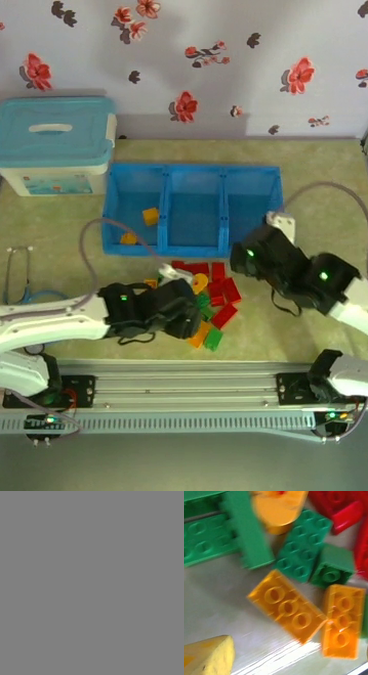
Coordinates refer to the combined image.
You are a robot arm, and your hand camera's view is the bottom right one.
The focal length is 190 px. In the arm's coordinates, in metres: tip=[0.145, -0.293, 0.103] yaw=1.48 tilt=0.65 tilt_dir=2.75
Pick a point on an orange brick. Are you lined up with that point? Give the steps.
Orange brick: pixel (286, 605)
Spot straight below the gripper: (283, 616)
Error right in the picture ≈ 0.003 m
Error up in the picture ≈ 0.009 m
Picture right, in the arm's axes = (cos(yaw), sin(yaw)) = (cos(1.48), sin(1.48)) = (0.091, 0.996)
Picture up, in the arm's axes = (-sin(yaw), cos(yaw)) = (-0.996, 0.091)
Move = error right * picture right + error up * picture up = 0.003 * (0.091, 0.996) + 0.009 * (-0.996, 0.091) = (-0.009, 0.004) m
Goal = tip + move = (0.145, -0.293) + (-0.009, 0.004) = (0.136, -0.289) m
Distance to move = sqrt((-0.009)^2 + 0.004^2) = 0.010 m
Lined up (within 0.02 m)? 0.010 < 0.02, so yes
